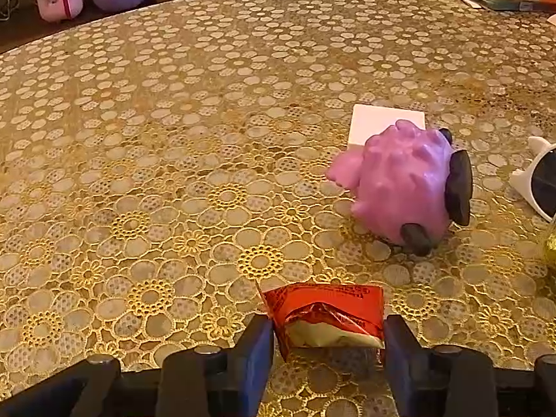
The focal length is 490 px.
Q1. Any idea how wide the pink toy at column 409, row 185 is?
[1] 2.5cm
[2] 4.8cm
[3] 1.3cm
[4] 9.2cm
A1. [2]

